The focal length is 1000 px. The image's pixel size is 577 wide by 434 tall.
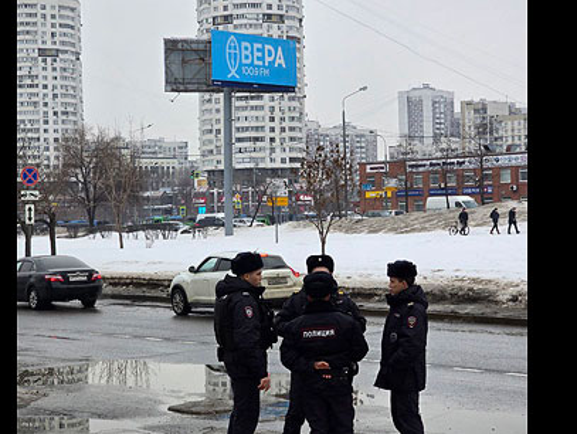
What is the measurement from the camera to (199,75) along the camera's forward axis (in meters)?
57.7

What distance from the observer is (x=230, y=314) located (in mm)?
8121

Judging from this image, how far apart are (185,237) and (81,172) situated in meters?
9.44

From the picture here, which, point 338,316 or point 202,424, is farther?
point 202,424

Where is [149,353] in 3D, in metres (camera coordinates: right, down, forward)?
(-2.33, 2.29, 16.78)

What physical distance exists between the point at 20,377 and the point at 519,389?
22.8 ft

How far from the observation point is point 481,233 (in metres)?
49.0

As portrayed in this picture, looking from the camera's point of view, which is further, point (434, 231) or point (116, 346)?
point (434, 231)

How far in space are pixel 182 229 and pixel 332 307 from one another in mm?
59154

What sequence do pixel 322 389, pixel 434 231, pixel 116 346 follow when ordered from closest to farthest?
1. pixel 322 389
2. pixel 116 346
3. pixel 434 231

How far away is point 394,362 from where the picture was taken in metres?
7.97

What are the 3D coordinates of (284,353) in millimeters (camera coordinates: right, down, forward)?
(-34, 1076, 7902)

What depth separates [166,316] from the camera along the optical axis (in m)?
23.4

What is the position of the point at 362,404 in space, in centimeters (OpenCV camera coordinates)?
(87, 222, 1190)

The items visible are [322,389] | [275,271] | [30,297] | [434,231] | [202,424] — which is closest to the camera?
[322,389]

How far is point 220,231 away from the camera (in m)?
65.7

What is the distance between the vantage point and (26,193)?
1188 inches

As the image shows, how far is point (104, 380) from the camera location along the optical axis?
1410 cm

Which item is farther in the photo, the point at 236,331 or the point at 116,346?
the point at 116,346

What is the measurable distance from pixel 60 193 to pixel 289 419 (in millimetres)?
50238

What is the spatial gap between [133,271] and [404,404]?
1172 inches

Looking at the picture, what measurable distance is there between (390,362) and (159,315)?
1625cm

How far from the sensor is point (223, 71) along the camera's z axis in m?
55.3
